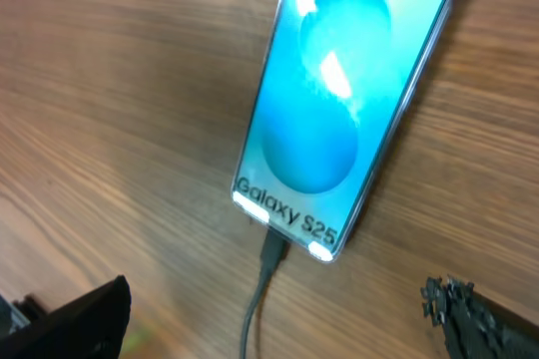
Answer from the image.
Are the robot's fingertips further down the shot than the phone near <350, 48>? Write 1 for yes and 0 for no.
1
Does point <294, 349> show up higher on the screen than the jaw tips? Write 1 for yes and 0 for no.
0
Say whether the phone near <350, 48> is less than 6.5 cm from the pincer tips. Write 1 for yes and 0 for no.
0
